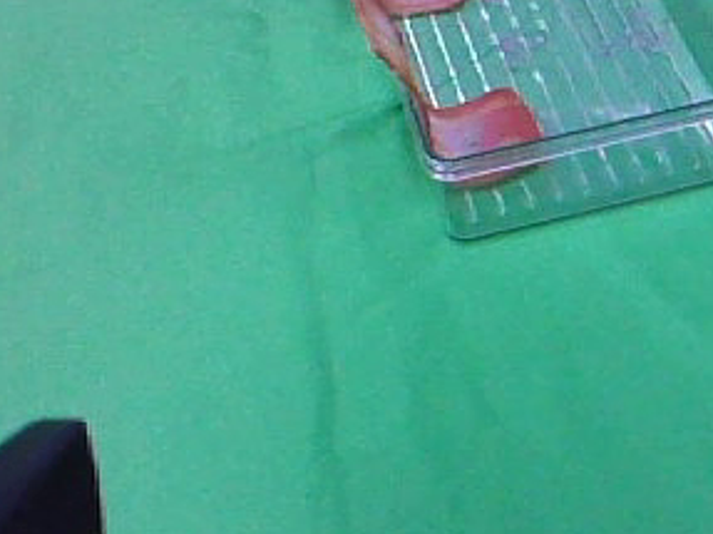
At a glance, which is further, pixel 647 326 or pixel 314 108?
pixel 314 108

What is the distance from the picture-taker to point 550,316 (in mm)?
423

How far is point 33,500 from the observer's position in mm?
106

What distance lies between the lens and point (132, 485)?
405 millimetres

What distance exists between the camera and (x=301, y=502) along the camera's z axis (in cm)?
39.4

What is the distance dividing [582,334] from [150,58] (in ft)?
0.738

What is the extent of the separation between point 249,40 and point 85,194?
0.325ft

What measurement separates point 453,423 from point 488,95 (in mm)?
146

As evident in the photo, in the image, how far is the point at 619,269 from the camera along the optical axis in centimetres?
43.1

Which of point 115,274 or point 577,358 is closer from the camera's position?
point 577,358

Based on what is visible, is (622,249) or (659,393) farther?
(622,249)

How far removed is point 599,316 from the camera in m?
0.420

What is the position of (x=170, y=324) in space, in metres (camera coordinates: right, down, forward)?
(-0.065, 0.020, 0.440)

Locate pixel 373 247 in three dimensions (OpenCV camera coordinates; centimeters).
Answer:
(0.6, -0.7, 44.9)

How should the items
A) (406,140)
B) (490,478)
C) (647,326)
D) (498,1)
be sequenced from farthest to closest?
(498,1)
(406,140)
(647,326)
(490,478)

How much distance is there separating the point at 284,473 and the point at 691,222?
0.171m

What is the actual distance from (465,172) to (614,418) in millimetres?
94

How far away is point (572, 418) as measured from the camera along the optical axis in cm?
39.9

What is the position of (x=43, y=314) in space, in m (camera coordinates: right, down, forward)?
(-0.110, 0.016, 0.450)

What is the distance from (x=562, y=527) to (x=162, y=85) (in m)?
0.251

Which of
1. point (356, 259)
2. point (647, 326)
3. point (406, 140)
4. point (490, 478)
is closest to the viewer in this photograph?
point (490, 478)

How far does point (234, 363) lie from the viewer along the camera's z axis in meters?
0.427

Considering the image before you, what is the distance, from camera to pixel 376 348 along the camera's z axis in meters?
0.423
